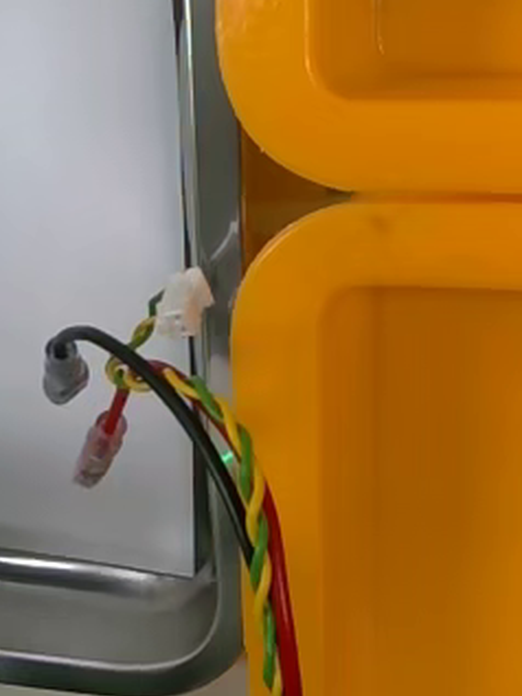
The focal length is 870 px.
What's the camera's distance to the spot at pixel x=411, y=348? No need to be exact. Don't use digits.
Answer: Twenty-two centimetres
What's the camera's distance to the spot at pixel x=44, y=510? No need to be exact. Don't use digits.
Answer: Twenty-six centimetres
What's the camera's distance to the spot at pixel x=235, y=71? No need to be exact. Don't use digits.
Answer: Fifteen centimetres
